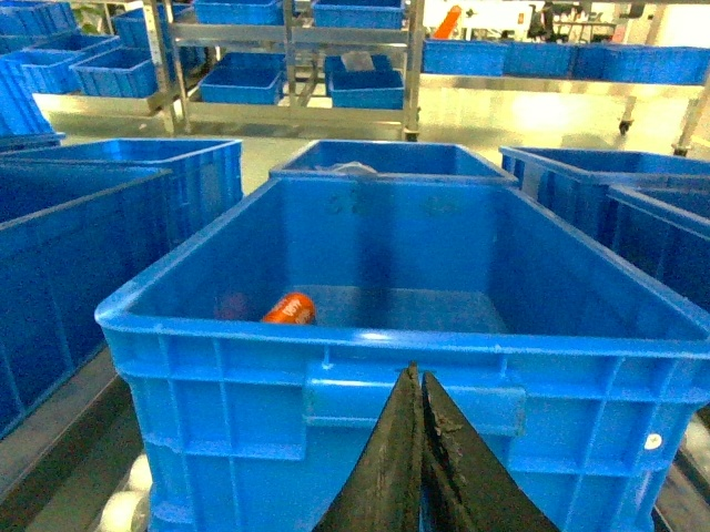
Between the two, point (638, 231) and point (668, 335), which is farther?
point (638, 231)

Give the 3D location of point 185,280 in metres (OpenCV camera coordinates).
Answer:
(-0.120, 0.003, 0.300)

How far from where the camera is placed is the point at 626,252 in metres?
0.569

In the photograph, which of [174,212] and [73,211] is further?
[174,212]

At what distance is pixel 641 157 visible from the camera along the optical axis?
100.5 cm

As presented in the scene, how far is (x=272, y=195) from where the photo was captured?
54.5 cm

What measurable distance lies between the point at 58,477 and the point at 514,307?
17.83 inches

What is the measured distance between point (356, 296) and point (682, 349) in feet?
1.437

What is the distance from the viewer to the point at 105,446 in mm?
366

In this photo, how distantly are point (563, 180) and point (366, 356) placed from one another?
2.021ft

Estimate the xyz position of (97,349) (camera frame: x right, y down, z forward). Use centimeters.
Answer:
(-28.1, 7.7, 46.9)

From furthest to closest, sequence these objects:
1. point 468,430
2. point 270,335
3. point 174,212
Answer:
point 174,212, point 270,335, point 468,430

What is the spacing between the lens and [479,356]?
20.4 cm

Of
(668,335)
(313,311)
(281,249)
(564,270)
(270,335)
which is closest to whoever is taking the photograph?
(270,335)

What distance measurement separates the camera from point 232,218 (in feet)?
1.300

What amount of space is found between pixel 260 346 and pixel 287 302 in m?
0.270

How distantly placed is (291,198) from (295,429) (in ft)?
1.355

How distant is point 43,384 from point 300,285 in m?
0.317

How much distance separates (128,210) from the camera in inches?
21.06

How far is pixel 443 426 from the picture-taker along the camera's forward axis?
3.10 inches

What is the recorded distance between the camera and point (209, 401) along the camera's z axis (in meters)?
0.224

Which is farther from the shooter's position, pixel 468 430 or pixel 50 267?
pixel 50 267

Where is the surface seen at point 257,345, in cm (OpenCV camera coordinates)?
(-4.9, 3.2, 20.7)
